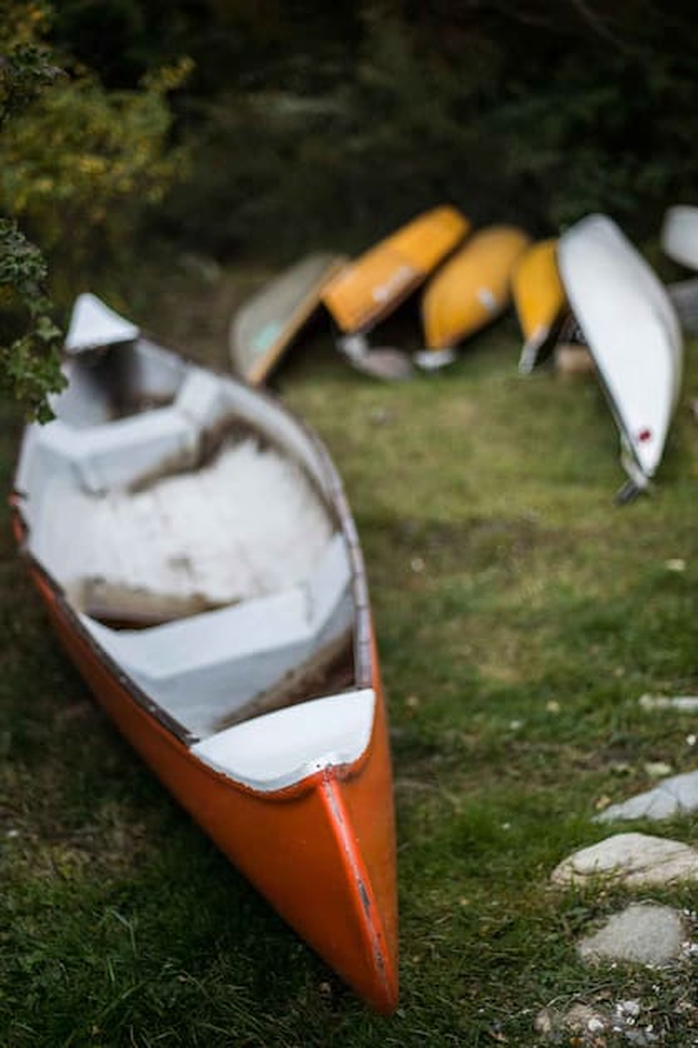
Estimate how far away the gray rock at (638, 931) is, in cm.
267.2
